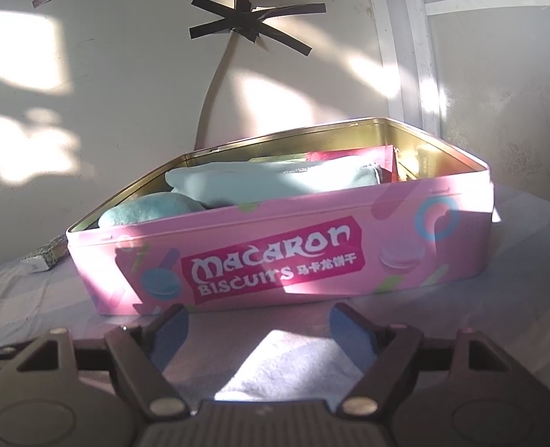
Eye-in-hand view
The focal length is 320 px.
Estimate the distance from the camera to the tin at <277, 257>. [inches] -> 7.3
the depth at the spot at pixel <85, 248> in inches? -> 7.7
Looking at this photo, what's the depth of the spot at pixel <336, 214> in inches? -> 6.8
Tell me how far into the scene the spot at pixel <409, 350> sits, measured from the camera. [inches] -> 3.0
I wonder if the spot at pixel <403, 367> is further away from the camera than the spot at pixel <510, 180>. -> nope
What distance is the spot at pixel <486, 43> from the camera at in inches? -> 14.0
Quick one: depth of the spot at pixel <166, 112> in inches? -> 17.6
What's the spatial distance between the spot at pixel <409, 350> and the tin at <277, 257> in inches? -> 4.5
